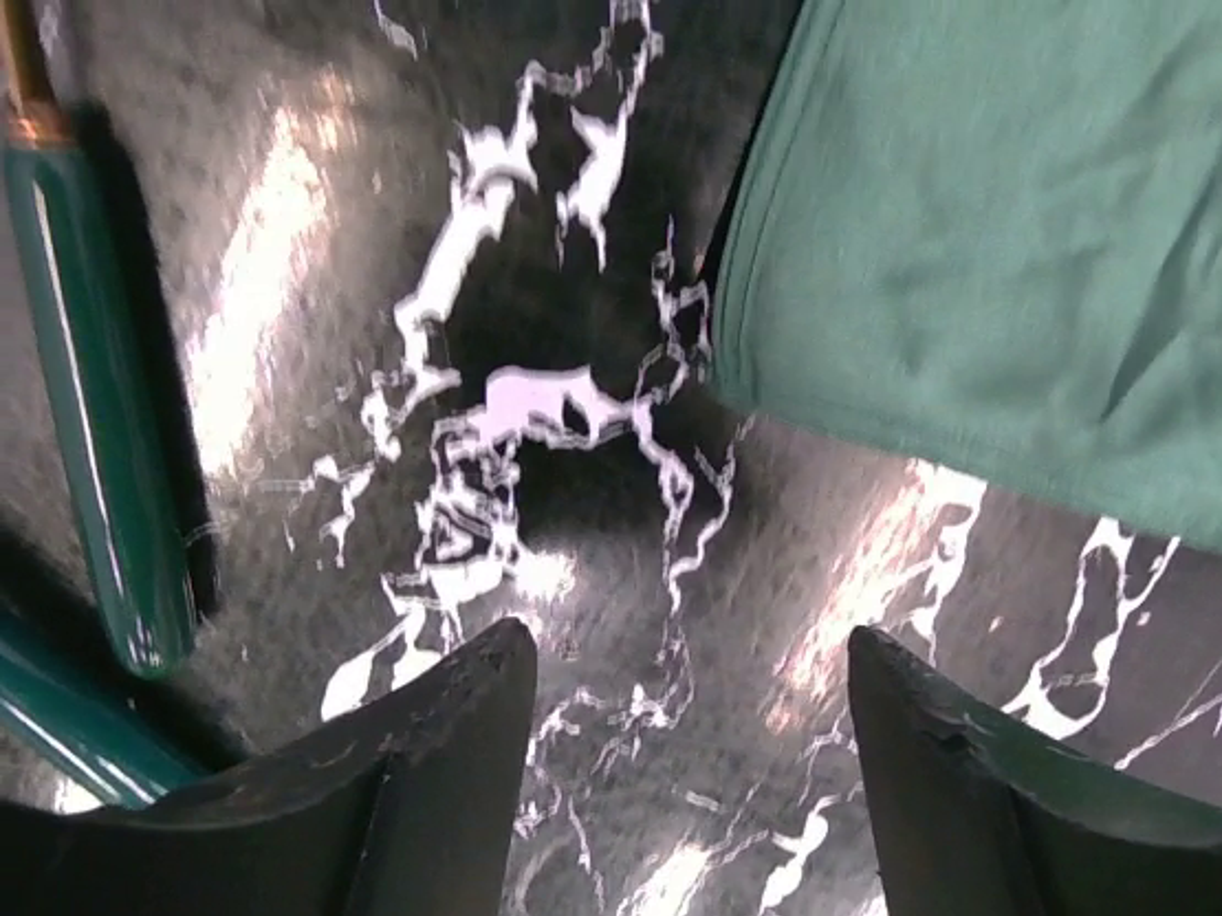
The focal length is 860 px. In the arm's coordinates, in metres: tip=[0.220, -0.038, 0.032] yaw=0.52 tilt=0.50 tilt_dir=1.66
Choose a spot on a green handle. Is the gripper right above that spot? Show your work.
Green handle: at (91, 353)
Spot straight below the gripper: (670, 584)
Offset right in the picture ≈ -0.087 m
Offset up in the picture ≈ 0.052 m
Picture right, in the arm's axes = (cos(yaw), sin(yaw)) = (cos(0.52), sin(0.52)) = (0.868, 0.497)
Picture up, in the arm's axes = (-sin(yaw), cos(yaw)) = (-0.497, 0.868)
Move = offset right * picture right + offset up * picture up = -0.087 * (0.868, 0.497) + 0.052 * (-0.497, 0.868) = (-0.101, 0.002) m
New position = tip + move = (0.220, -0.038) + (-0.101, 0.002) = (0.119, -0.036) m
Distance to move = sqrt((-0.101)^2 + 0.002^2) = 0.101 m
Lined up (within 0.02 m)? 0.101 >= 0.02, so no
